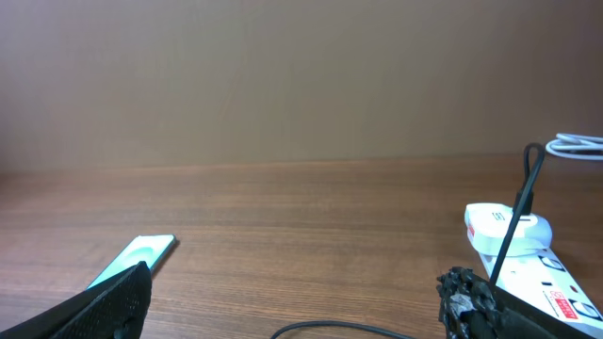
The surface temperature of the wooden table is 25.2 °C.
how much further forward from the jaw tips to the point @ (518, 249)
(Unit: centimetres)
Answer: 17 centimetres from the fingertips.
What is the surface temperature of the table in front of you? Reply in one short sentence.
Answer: The table's surface temperature is 25.2 °C.
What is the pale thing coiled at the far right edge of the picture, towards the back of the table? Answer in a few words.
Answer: A white cable
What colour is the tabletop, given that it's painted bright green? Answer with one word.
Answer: Brown
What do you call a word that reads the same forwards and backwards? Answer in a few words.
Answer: A palindrome
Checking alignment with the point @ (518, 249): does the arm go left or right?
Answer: For the point @ (518, 249), it's right.
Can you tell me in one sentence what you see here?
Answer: A brown wooden table holds a pale flat object on the left and white items with black and white cables on the right, with dark gripper parts in the foreground.
